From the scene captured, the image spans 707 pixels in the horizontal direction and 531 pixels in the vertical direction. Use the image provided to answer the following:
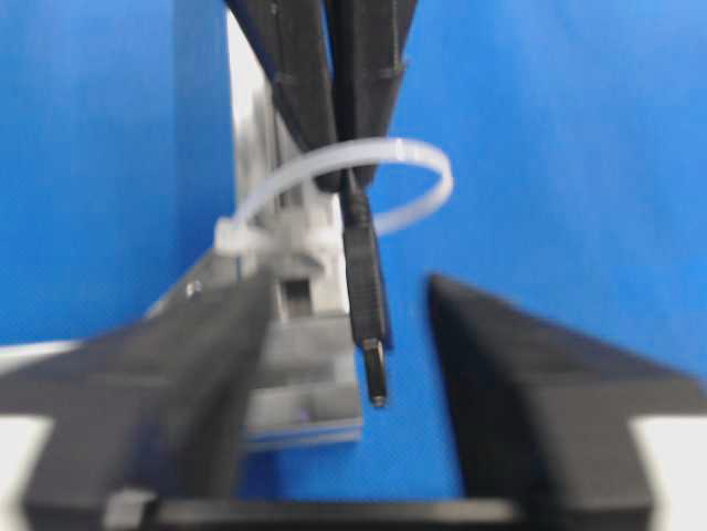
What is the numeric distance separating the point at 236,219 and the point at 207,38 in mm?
110

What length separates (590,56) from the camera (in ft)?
0.842

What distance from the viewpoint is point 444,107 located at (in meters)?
0.245

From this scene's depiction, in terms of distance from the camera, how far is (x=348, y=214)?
15.8 centimetres

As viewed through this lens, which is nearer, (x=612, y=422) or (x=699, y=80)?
(x=612, y=422)

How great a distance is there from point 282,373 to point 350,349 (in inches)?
0.74

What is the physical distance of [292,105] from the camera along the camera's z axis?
14.9 cm

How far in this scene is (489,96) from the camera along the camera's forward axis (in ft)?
0.812

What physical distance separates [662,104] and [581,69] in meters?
0.031

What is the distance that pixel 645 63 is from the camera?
0.256 metres

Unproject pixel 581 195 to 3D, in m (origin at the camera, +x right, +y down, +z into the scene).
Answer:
(0.080, -0.022, 0.233)

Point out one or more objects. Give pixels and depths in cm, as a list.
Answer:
- plug (367,304): 14.5 cm

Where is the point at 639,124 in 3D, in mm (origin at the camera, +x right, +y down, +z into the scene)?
(104, -48, 245)

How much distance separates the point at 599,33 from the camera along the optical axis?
0.261m

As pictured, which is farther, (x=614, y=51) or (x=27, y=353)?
(x=614, y=51)

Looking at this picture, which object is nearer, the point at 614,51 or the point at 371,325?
the point at 371,325

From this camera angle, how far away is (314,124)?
0.152 m

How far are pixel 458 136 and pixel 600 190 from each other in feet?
0.165
